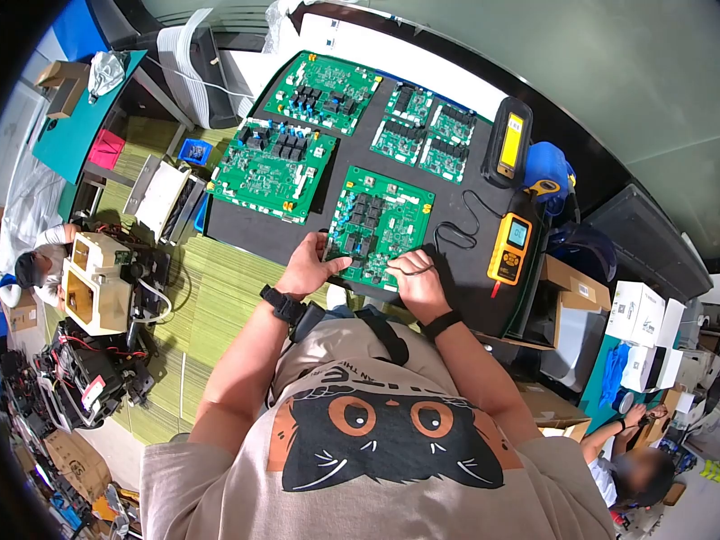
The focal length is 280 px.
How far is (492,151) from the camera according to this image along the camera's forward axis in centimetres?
49.0

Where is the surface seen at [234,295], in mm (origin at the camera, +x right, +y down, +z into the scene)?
(-656, 130, 1326)

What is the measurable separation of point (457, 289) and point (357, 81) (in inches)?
19.27

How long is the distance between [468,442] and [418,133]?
0.53 meters

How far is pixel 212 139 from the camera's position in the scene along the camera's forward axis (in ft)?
4.12

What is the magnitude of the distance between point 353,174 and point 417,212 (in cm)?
14.1

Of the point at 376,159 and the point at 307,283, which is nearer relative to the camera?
the point at 307,283

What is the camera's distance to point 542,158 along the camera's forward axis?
0.45 meters

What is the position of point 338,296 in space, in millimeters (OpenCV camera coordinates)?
(-106, 127, 1319)

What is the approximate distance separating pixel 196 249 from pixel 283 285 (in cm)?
122.5

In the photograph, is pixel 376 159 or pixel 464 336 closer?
pixel 464 336

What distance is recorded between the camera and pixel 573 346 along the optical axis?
2.914 ft

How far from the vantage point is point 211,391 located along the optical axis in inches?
11.92

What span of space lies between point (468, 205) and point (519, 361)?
3.523 ft

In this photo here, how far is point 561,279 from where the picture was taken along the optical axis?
0.60 m

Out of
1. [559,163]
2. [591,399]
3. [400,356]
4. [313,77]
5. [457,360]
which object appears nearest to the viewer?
[400,356]

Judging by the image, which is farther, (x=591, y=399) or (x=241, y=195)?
(x=591, y=399)

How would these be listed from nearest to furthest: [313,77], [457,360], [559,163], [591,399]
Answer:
[457,360] → [559,163] → [313,77] → [591,399]

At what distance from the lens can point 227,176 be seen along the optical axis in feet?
1.46

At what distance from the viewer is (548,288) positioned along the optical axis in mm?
862

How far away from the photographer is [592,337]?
0.77 m

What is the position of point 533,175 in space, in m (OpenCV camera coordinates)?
(0.353, -0.200, 0.467)

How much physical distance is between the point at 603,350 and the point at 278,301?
103.5cm
